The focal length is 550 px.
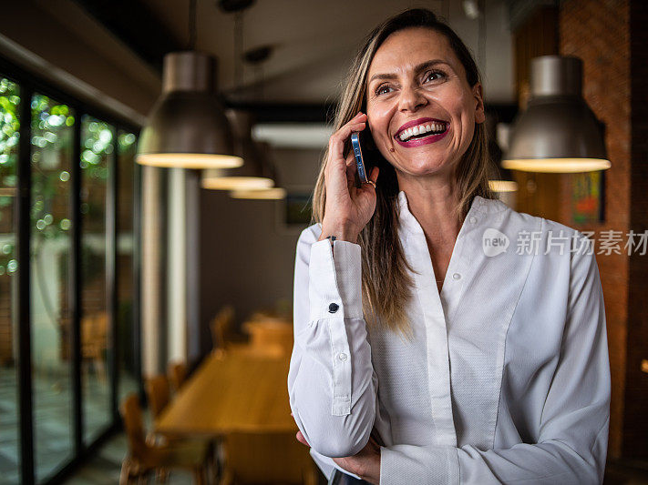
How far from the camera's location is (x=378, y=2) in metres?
1.13

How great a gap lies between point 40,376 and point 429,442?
133 inches

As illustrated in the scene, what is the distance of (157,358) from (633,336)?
19.2 ft

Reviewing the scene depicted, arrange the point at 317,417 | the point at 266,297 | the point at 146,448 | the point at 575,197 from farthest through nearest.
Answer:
the point at 266,297 → the point at 146,448 → the point at 575,197 → the point at 317,417

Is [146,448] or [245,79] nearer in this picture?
[146,448]

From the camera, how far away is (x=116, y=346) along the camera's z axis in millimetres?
4974

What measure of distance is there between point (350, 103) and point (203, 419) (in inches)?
91.7

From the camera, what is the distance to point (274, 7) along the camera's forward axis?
2582 mm

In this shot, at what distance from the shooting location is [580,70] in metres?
1.52

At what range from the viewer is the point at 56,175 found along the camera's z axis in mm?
3781

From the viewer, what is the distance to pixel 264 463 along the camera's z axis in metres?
2.56

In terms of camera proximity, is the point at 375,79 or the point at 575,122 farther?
the point at 575,122

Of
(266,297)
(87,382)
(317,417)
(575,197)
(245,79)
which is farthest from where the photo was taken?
(266,297)

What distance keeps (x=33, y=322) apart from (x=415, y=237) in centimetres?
320

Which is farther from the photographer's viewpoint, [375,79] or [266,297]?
[266,297]

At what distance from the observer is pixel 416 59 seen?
93 cm

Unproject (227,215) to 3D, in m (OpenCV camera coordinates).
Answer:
(-1.52, -0.43, 8.68)

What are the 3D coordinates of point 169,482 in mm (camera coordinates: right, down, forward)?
(-1099, 1718, 3937)

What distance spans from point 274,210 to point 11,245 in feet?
19.6

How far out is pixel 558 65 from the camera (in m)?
1.57

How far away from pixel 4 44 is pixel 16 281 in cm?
132

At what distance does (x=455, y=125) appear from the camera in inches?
36.1

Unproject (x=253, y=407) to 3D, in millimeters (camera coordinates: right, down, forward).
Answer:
(-394, 926, 3101)
